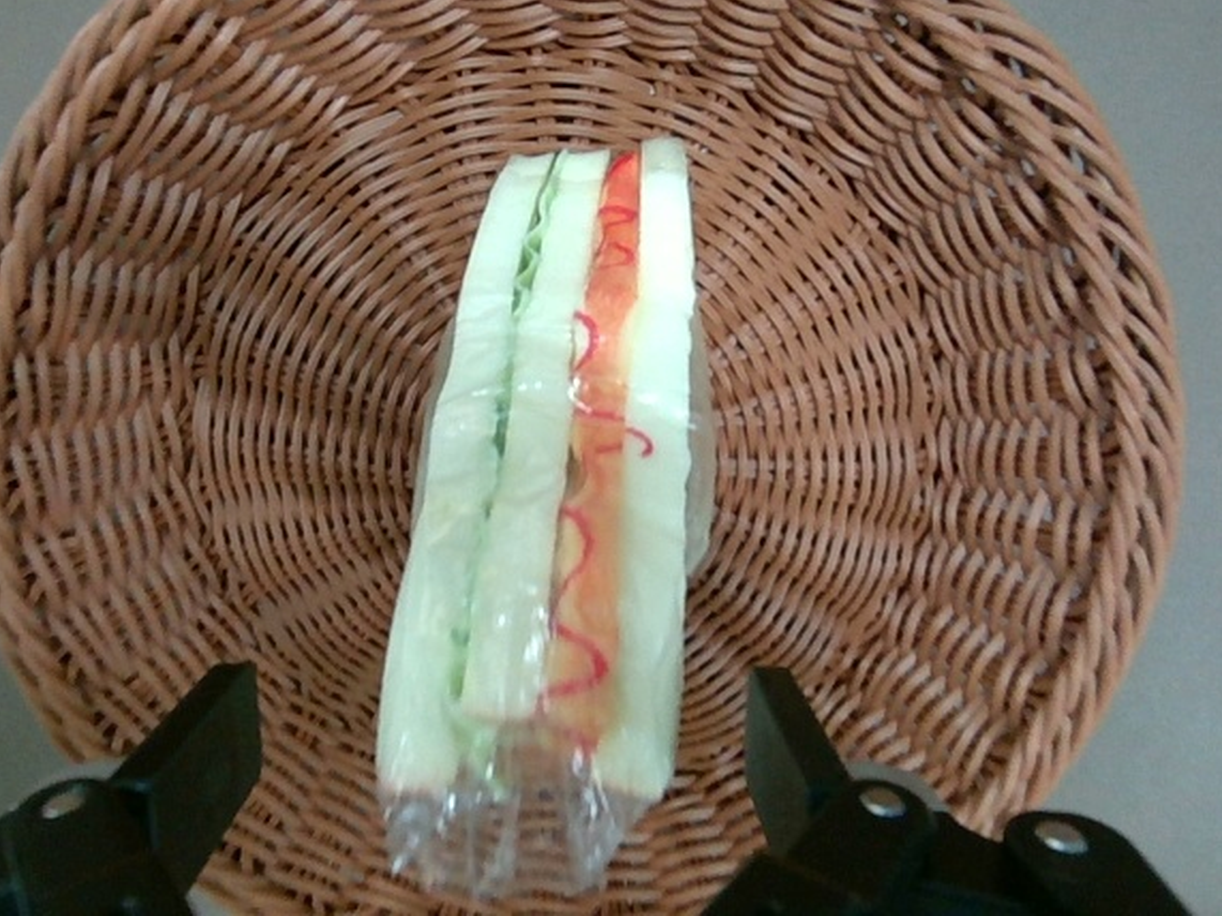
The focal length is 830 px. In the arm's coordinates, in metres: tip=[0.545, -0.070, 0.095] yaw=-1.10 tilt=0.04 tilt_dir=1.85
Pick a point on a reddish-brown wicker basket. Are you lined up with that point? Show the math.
Reddish-brown wicker basket: at (225, 232)
Spot straight below the gripper: (509, 679)
Gap right in the picture ≈ -0.086 m
Gap up in the picture ≈ 0.092 m
Picture right, in the arm's axes = (cos(yaw), sin(yaw)) = (cos(-1.10), sin(-1.10)) = (0.454, -0.891)
Picture up, in the arm's axes = (-sin(yaw), cos(yaw)) = (0.891, 0.454)
Move = gap right × picture right + gap up × picture up = -0.086 × (0.454, -0.891) + 0.092 × (0.891, 0.454) = (0.043, 0.118) m
Goal = tip + move = (0.545, -0.070) + (0.043, 0.118) = (0.588, 0.048) m
Distance to move = √(0.043² + 0.118²) = 0.126 m
Lined up (within 0.02 m)? 0.126 ≥ 0.02, so no
